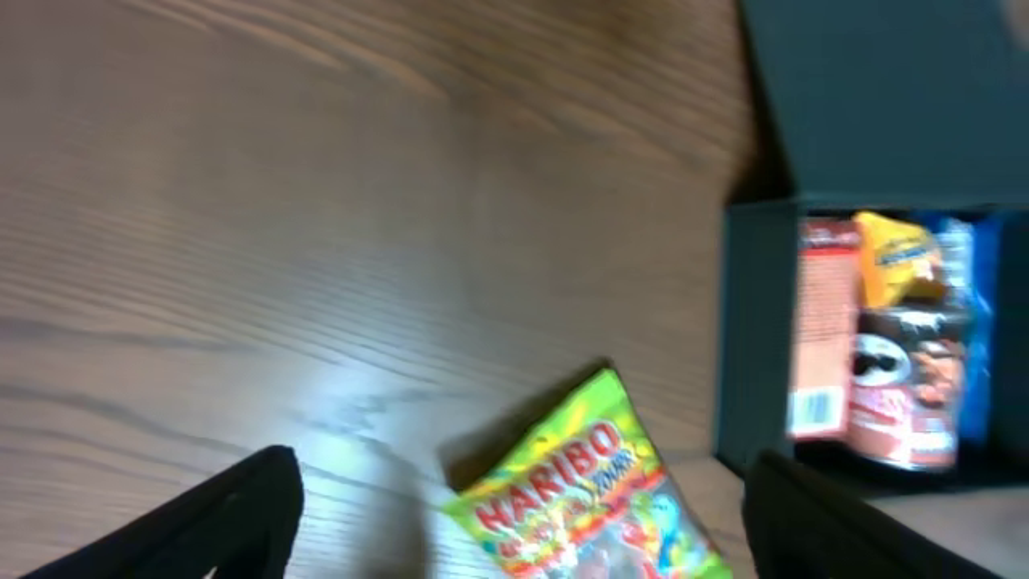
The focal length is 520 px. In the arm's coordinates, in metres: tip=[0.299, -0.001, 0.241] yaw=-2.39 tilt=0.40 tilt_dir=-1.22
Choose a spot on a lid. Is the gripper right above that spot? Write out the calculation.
Lid: at (894, 78)
Spot straight below the gripper: (453, 308)
Gap right in the picture ≈ 0.284 m
Gap up in the picture ≈ 0.152 m
Picture right, in the arm's axes = (cos(yaw), sin(yaw)) = (cos(-2.39), sin(-2.39)) = (-0.731, -0.683)
Picture up, in the arm's axes = (-sin(yaw), cos(yaw)) = (0.683, -0.731)
Move = gap right * picture right + gap up * picture up = 0.284 * (-0.731, -0.683) + 0.152 * (0.683, -0.731) = (-0.104, -0.305) m
Goal = tip + move = (0.299, -0.001) + (-0.104, -0.305) = (0.195, -0.306) m
Length of the move = sqrt((-0.104)^2 + (-0.305)^2) = 0.322 m
Lined up (within 0.02 m)? 0.322 >= 0.02, so no
